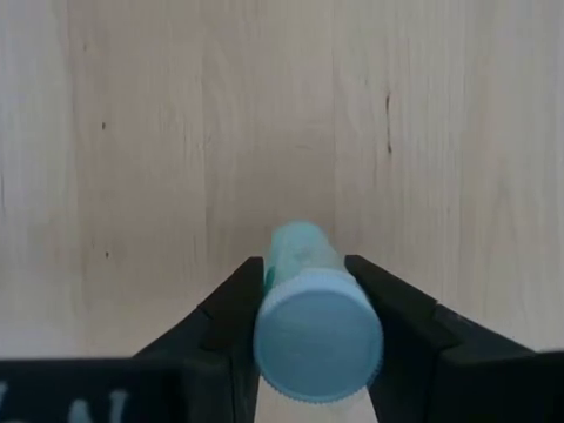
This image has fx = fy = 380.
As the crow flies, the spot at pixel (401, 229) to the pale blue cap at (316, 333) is 8 cm.
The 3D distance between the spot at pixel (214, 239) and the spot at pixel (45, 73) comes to 9 cm.
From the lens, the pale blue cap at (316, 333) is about 7 cm away.
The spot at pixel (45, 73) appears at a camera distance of 13 cm.
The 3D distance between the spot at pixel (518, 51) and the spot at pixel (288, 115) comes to 9 cm.
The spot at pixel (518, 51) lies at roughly 14 cm from the camera.
